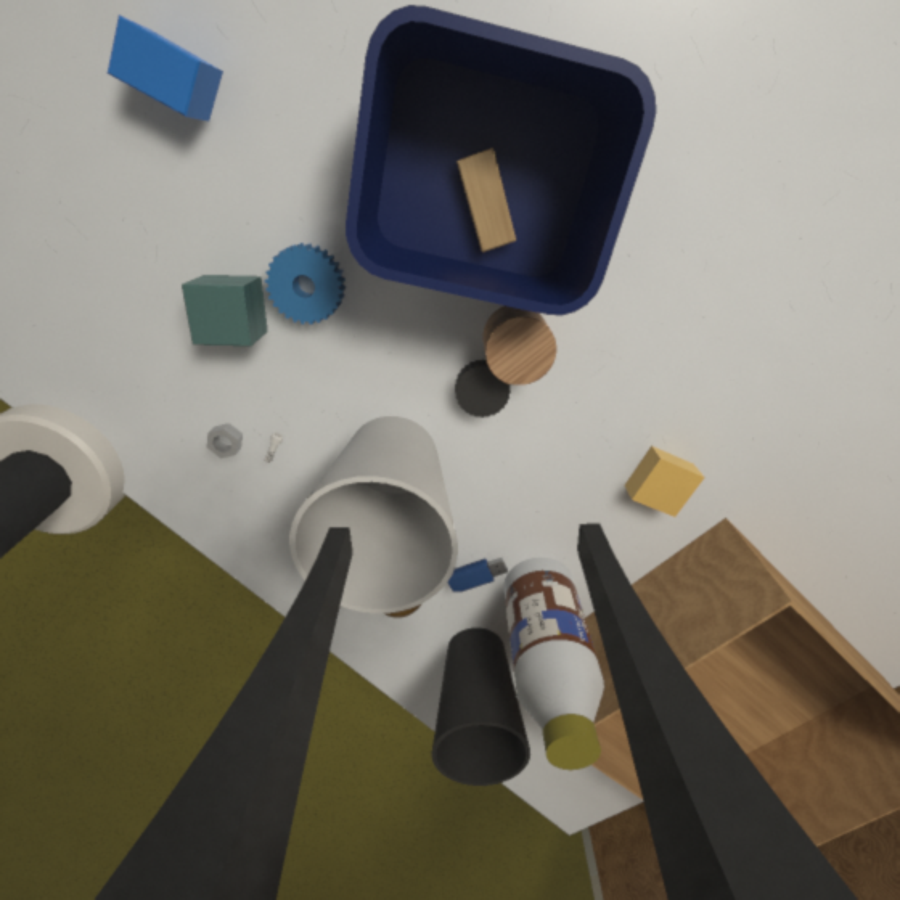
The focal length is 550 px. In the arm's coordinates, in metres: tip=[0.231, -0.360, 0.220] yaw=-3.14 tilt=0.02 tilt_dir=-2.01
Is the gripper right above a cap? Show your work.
Cap: pixel (481, 389)
Where the gripper would land: (458, 369)
Offset right in the picture ~ 0.014 m
Offset up in the picture ~ -0.009 m
Picture right, in the arm's axes = (cos(yaw), sin(yaw)) = (cos(-3.14), sin(-3.14)) = (-1.000, -0.002)
Picture up, in the arm's axes = (-sin(yaw), cos(yaw)) = (0.002, -1.000)
Move = offset right * picture right + offset up * picture up = 0.014 * (-1.000, -0.002) + (-0.009) * (0.002, -1.000) = (-0.014, 0.009) m
New position = tip + move = (0.231, -0.360) + (-0.014, 0.009) = (0.217, -0.351) m
Distance to move = sqrt((-0.014)**2 + 0.009**2) = 0.017 m
Lined up (within 0.02 m)? 0.017 < 0.02, so yes
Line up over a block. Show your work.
Block: pixel (486, 200)
Where the gripper would land: (458, 369)
Offset right in the picture ~ 0.016 m
Offset up in the picture ~ 0.098 m
Picture right, in the arm's axes = (cos(yaw), sin(yaw)) = (cos(-3.14), sin(-3.14)) = (-1.000, -0.002)
Picture up, in the arm's axes = (-sin(yaw), cos(yaw)) = (0.002, -1.000)
Move = offset right * picture right + offset up * picture up = 0.016 * (-1.000, -0.002) + 0.098 * (0.002, -1.000) = (-0.016, -0.098) m
New position = tip + move = (0.231, -0.360) + (-0.016, -0.098) = (0.215, -0.458) m
Distance to move = sqrt((-0.016)**2 + (-0.098)**2) = 0.099 m
Lined up already (within 0.02 m)? 0.099 >= 0.02, so no
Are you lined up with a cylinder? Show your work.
Cylinder: pixel (518, 346)
Where the gripper would land: (458, 369)
Offset right in the picture ~ 0.033 m
Offset up in the picture ~ 0.024 m
Picture right, in the arm's axes = (cos(yaw), sin(yaw)) = (cos(-3.14), sin(-3.14)) = (-1.000, -0.002)
Picture up, in the arm's axes = (-sin(yaw), cos(yaw)) = (0.002, -1.000)
Move = offset right * picture right + offset up * picture up = 0.033 * (-1.000, -0.002) + 0.024 * (0.002, -1.000) = (-0.033, -0.024) m
New position = tip + move = (0.231, -0.360) + (-0.033, -0.024) = (0.198, -0.384) m
Distance to move = sqrt((-0.033)**2 + (-0.024)**2) = 0.041 m
Lined up (within 0.02 m)? 0.041 >= 0.02, so no
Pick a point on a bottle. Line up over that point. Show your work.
Bottle: pixel (555, 659)
Where the gripper would land: (458, 369)
Offset right in the picture ~ 0.054 m
Offset up in the picture ~ -0.148 m
Picture right, in the arm's axes = (cos(yaw), sin(yaw)) = (cos(-3.14), sin(-3.14)) = (-1.000, -0.002)
Picture up, in the arm's axes = (-sin(yaw), cos(yaw)) = (0.002, -1.000)
Move = offset right * picture right + offset up * picture up = 0.054 * (-1.000, -0.002) + (-0.148) * (0.002, -1.000) = (-0.054, 0.148) m
New position = tip + move = (0.231, -0.360) + (-0.054, 0.148) = (0.177, -0.212) m
Distance to move = sqrt((-0.054)**2 + 0.148**2) = 0.158 m
Lined up already (within 0.02 m)? 0.158 >= 0.02, so no
